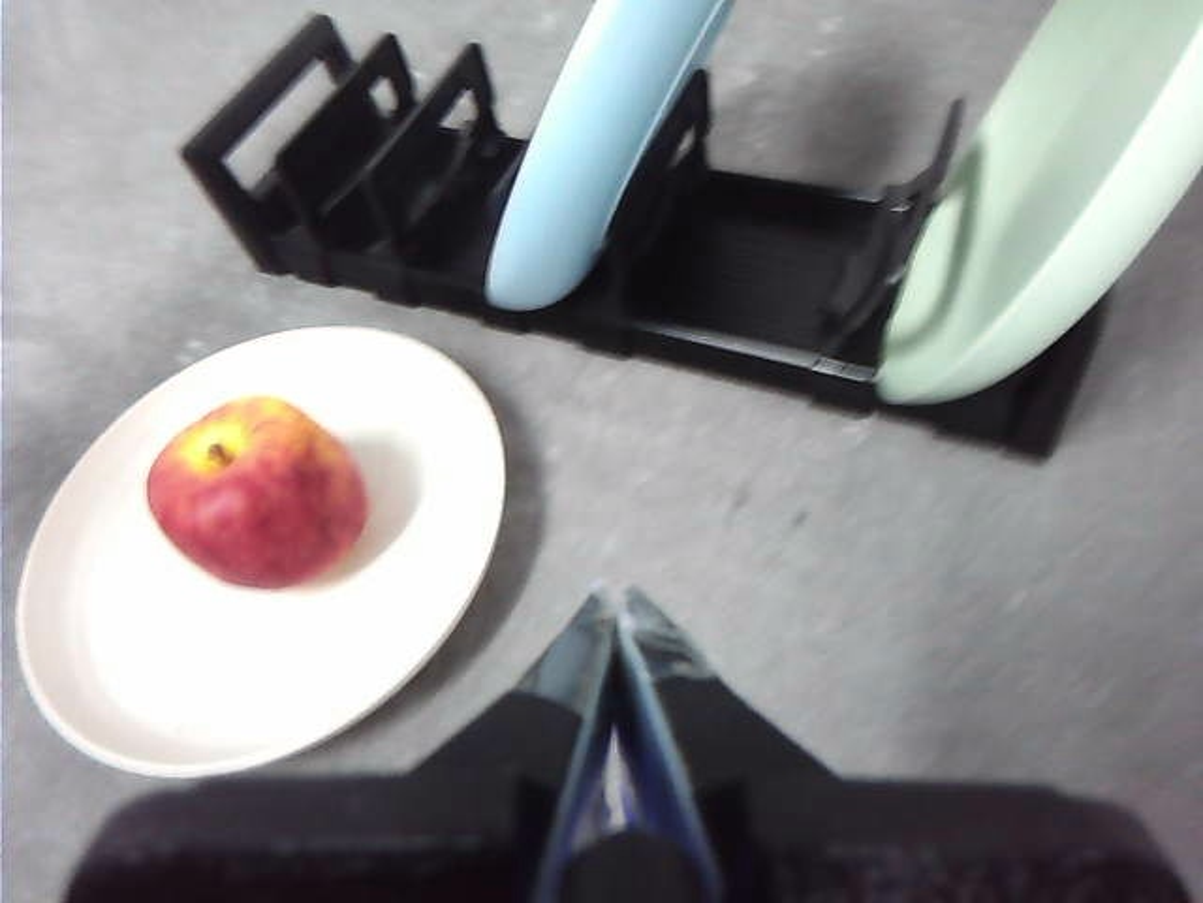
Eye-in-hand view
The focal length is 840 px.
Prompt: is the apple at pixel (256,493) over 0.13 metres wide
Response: No.

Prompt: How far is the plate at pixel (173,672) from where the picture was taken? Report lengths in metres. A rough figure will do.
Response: 0.32 metres.

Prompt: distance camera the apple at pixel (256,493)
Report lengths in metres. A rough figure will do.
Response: 0.30 metres.

